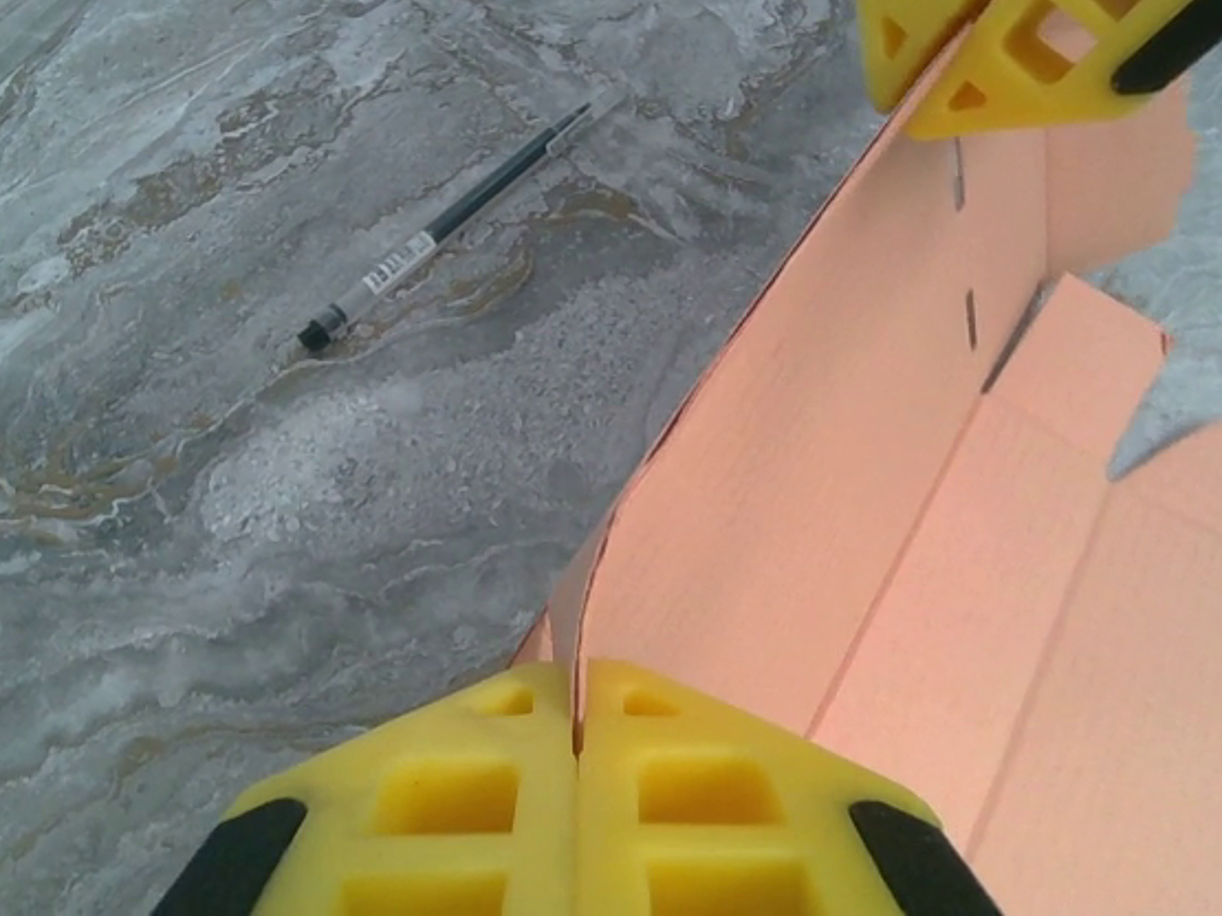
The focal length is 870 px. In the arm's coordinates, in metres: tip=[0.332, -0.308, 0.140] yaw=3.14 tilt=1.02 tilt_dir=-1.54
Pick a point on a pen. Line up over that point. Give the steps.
Pen: at (404, 260)
Going straight down, the gripper lands at: (609, 832)
Gap right in the image ≈ -0.060 m
Gap up in the image ≈ 0.161 m
Image right, in the arm's axes = (cos(yaw), sin(yaw)) = (cos(3.14), sin(3.14)) = (-1.000, 0.002)
Image up, in the arm's axes = (-sin(yaw), cos(yaw)) = (-0.002, -1.000)
Move = gap right × image right + gap up × image up = -0.060 × (-1.000, 0.002) + 0.161 × (-0.002, -1.000) = (0.060, -0.161) m
New position = tip + move = (0.332, -0.308) + (0.060, -0.161) = (0.392, -0.469) m
Distance to move = √(0.060² + (-0.161)²) = 0.172 m
Already lined up (within 0.02 m)? 0.172 ≥ 0.02, so no
